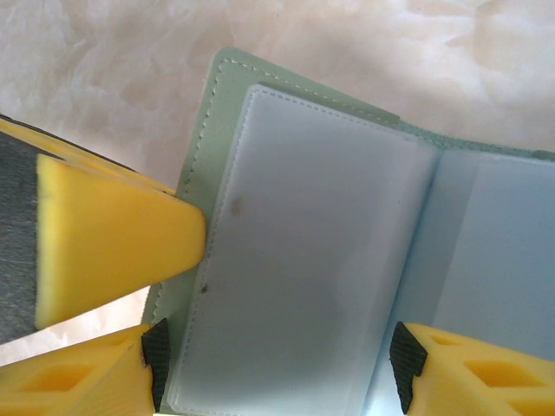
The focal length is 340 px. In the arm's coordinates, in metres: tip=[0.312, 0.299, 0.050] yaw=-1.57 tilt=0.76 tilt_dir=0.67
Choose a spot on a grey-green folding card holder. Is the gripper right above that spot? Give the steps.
Grey-green folding card holder: pixel (255, 315)
Spot straight below the gripper: (288, 336)
Error right in the picture ≈ -0.007 m
Error up in the picture ≈ 0.006 m
Picture right, in the arm's axes = (cos(yaw), sin(yaw)) = (cos(-1.57), sin(-1.57)) = (0.001, -1.000)
Picture up, in the arm's axes = (-sin(yaw), cos(yaw)) = (1.000, 0.001)
Move = error right · picture right + error up · picture up = -0.007 · (0.001, -1.000) + 0.006 · (1.000, 0.001) = (0.006, 0.007) m
Target = tip + move = (0.312, 0.299) + (0.006, 0.007) = (0.318, 0.306) m
Length of the move = √(0.006² + 0.007²) = 0.009 m
Lined up (within 0.02 m)? 0.009 < 0.02, so yes
